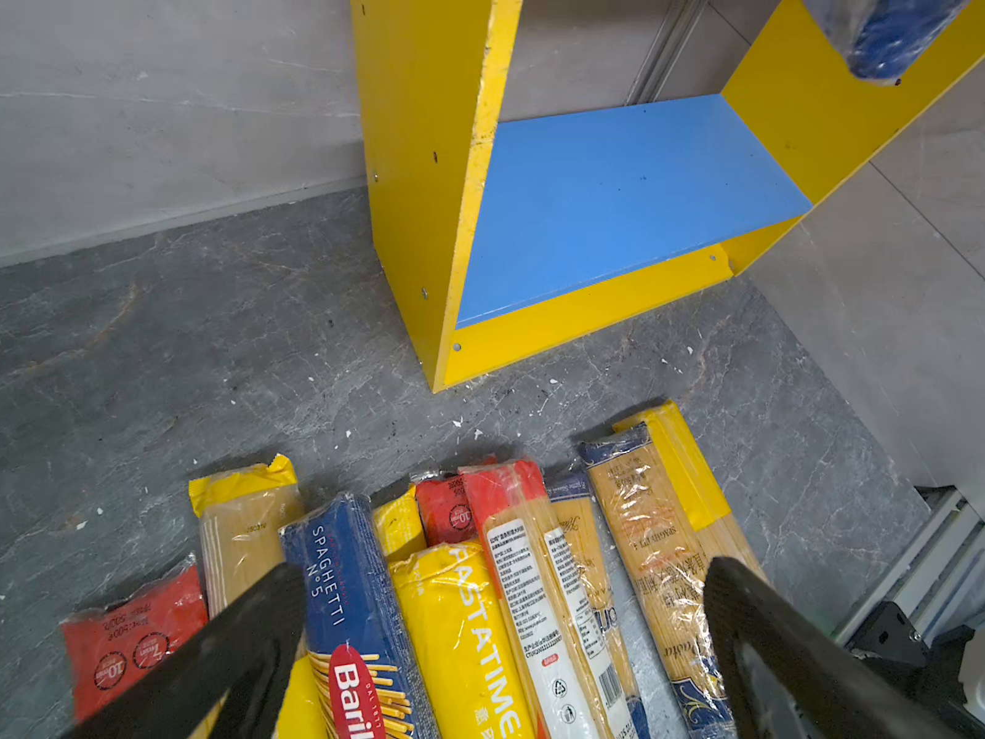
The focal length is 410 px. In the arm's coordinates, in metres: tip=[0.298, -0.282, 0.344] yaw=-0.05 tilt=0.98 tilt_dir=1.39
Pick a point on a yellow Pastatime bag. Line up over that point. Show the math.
Yellow Pastatime bag: at (444, 586)
Spot straight below the gripper: (433, 593)
Gap right in the picture ≈ 0.009 m
Gap up in the picture ≈ 0.004 m
Picture right, in the arm's axes = (cos(yaw), sin(yaw)) = (cos(-0.05), sin(-0.05)) = (0.999, -0.050)
Picture up, in the arm's axes = (-sin(yaw), cos(yaw)) = (0.050, 0.999)
Move = gap right × picture right + gap up × picture up = 0.009 × (0.999, -0.050) + 0.004 × (0.050, 0.999) = (0.009, 0.004) m
New position = tip + move = (0.298, -0.282) + (0.009, 0.004) = (0.307, -0.278) m
Distance to move = √(0.009² + 0.004²) = 0.010 m
Lined up before the move (within 0.02 m)? 0.010 < 0.02, so yes
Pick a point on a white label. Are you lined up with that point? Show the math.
White label: at (546, 655)
Spot straight below the gripper: (433, 593)
Gap right in the picture ≈ 0.088 m
Gap up in the picture ≈ -0.040 m
Picture right, in the arm's axes = (cos(yaw), sin(yaw)) = (cos(-0.05), sin(-0.05)) = (0.999, -0.050)
Picture up, in the arm's axes = (-sin(yaw), cos(yaw)) = (0.050, 0.999)
Move = gap right × picture right + gap up × picture up = 0.088 × (0.999, -0.050) + (-0.040) × (0.050, 0.999) = (0.086, -0.044) m
New position = tip + move = (0.298, -0.282) + (0.086, -0.044) = (0.384, -0.326) m
Distance to move = √(0.086² + (-0.044)²) = 0.097 m
Lined up (within 0.02 m)? 0.097 ≥ 0.02, so no
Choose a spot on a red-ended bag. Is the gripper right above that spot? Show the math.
Red-ended bag: at (120, 640)
Spot straight below the gripper: (433, 593)
Gap right in the picture ≈ -0.219 m
Gap up in the picture ≈ -0.027 m
Picture right, in the arm's axes = (cos(yaw), sin(yaw)) = (cos(-0.05), sin(-0.05)) = (0.999, -0.050)
Picture up, in the arm's axes = (-sin(yaw), cos(yaw)) = (0.050, 0.999)
Move = gap right × picture right + gap up × picture up = -0.219 × (0.999, -0.050) + (-0.027) × (0.050, 0.999) = (-0.220, -0.016) m
New position = tip + move = (0.298, -0.282) + (-0.220, -0.016) = (0.078, -0.298) m
Distance to move = √((-0.220)² + (-0.016)²) = 0.221 m
Lined up (within 0.02 m)? 0.221 ≥ 0.02, so no
